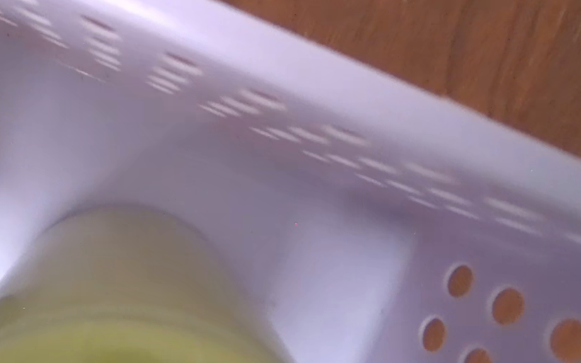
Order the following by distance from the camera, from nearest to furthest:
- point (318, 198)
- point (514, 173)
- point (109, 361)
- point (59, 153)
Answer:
point (109, 361)
point (514, 173)
point (59, 153)
point (318, 198)

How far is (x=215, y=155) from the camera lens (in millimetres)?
143

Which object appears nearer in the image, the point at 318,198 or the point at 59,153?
the point at 59,153

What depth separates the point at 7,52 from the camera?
0.12m

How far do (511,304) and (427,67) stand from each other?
6.3cm

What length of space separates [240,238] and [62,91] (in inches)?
2.66

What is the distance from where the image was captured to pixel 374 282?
6.40 inches

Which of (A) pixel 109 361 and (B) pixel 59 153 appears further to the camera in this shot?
(B) pixel 59 153

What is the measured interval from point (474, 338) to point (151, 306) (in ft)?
0.32

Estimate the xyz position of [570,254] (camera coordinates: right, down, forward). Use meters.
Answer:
(0.046, 0.012, 0.109)

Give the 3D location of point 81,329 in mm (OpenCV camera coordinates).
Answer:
(-26, 18, 57)

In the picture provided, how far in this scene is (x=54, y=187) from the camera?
0.426ft

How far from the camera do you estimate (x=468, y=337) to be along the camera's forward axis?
0.14 m

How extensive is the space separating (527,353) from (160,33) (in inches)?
4.05

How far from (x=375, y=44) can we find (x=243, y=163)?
1.94 inches

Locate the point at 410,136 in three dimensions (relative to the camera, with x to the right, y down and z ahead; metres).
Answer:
(0.015, -0.006, 0.075)

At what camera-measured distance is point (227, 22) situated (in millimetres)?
66

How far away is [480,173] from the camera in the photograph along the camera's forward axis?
0.08 meters

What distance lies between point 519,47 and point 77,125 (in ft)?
0.42

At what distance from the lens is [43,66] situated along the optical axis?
12.4 centimetres

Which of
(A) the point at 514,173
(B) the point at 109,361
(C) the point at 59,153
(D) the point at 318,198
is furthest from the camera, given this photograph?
(D) the point at 318,198

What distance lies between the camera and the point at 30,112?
0.409 ft
